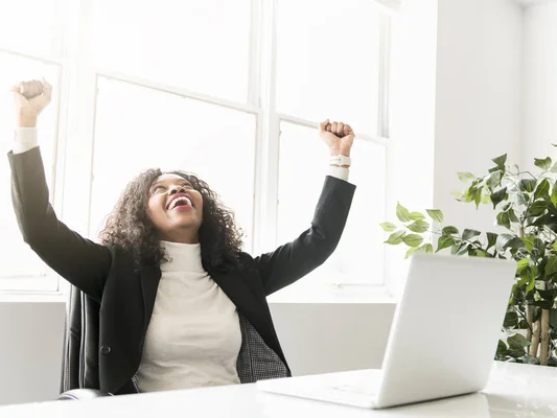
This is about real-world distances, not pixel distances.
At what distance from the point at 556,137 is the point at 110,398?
13.5 feet

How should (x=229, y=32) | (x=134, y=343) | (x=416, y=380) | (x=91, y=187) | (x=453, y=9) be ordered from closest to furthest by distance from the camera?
(x=416, y=380) < (x=134, y=343) < (x=91, y=187) < (x=229, y=32) < (x=453, y=9)

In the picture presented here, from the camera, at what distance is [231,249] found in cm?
243

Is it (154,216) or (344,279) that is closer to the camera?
(154,216)

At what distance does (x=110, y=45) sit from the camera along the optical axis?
9.36 feet

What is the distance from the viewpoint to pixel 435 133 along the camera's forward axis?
12.9 feet

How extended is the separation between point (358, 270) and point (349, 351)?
0.61 meters

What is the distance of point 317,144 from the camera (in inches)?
147

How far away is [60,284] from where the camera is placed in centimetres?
253

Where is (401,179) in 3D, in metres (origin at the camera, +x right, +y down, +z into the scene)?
(0.70, -0.17, 4.07)

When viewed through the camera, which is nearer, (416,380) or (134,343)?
(416,380)

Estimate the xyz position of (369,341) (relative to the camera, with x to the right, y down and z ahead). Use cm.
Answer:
(45, 65, 354)

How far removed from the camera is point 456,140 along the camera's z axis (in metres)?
4.10

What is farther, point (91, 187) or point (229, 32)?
point (229, 32)

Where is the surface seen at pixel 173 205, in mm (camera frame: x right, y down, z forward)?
(-339, -12, 2334)

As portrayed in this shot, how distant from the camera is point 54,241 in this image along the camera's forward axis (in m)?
1.97

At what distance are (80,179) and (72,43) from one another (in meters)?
0.51

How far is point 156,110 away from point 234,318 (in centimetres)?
114

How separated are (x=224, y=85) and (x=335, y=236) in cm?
107

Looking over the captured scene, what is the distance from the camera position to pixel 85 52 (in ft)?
8.73

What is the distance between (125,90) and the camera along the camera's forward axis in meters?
2.87

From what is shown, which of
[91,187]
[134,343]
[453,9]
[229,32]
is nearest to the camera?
[134,343]

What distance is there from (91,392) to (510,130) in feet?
12.0
